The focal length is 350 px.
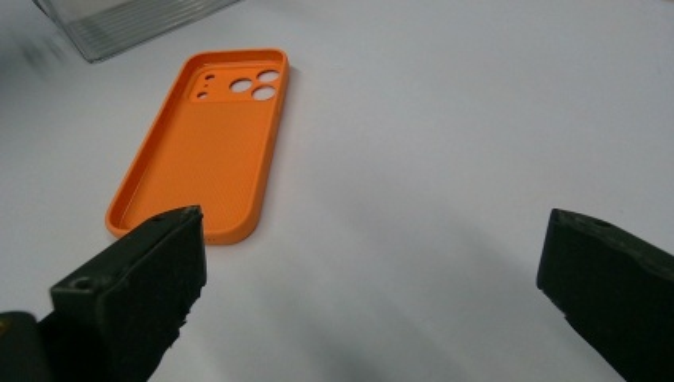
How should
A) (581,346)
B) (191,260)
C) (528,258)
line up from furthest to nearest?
(528,258) → (581,346) → (191,260)

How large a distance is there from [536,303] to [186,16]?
14.05 inches

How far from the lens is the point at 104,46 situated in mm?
298

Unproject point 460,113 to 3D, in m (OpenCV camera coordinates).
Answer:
(0.076, -0.047, 0.212)

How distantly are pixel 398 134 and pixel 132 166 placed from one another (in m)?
0.152

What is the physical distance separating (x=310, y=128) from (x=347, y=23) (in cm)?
13.4

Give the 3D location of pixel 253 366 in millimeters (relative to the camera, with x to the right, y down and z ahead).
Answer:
(-32, 68, 132)

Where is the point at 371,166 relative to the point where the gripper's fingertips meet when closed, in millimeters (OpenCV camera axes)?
(10, -20, 79)

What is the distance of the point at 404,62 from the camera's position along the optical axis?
0.820 feet

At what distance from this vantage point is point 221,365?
0.439ft

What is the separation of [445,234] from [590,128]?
0.377ft

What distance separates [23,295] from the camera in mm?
160

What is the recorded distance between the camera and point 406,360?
129 mm

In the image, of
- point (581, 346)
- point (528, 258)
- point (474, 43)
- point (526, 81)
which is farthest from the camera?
point (474, 43)

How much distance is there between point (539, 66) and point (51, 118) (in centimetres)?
34.4

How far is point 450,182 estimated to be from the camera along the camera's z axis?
18.0 centimetres

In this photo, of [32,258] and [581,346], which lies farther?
[32,258]

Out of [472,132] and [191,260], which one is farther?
[472,132]

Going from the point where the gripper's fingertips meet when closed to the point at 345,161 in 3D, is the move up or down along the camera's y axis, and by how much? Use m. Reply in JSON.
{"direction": "up", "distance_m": 0.023}

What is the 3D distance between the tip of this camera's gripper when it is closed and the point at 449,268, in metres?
0.062

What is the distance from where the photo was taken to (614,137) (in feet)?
0.623

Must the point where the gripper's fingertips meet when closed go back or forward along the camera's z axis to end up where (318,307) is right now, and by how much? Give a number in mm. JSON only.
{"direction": "forward", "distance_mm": 32}

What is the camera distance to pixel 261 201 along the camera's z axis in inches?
7.04

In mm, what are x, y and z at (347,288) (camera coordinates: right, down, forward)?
(5, 42, 149)

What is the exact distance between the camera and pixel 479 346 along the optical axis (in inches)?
5.12

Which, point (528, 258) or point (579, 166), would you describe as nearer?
point (528, 258)
